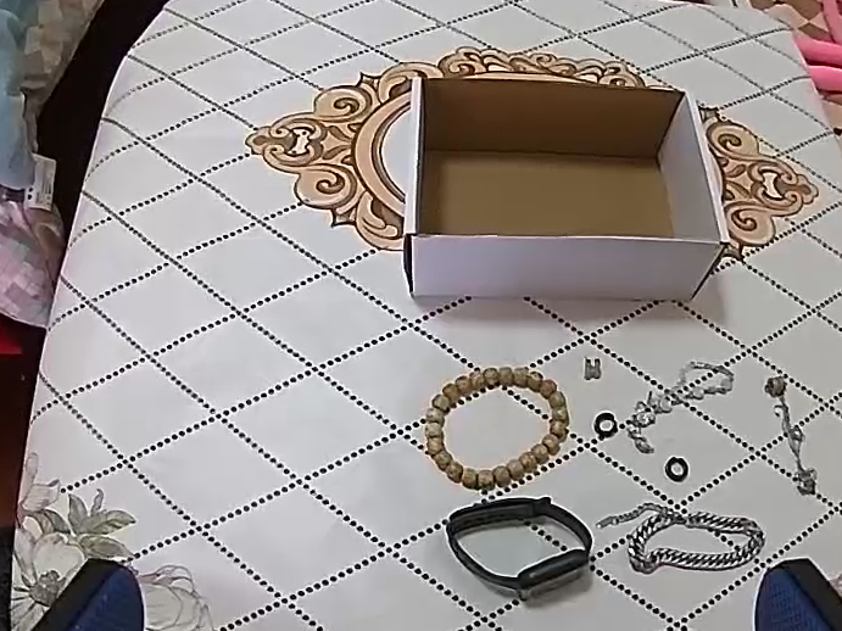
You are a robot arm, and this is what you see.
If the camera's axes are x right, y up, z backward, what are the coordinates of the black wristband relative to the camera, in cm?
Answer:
(4.0, -10.8, -39.0)
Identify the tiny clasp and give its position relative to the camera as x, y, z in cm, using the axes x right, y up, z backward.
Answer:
(8.8, -1.3, -43.2)
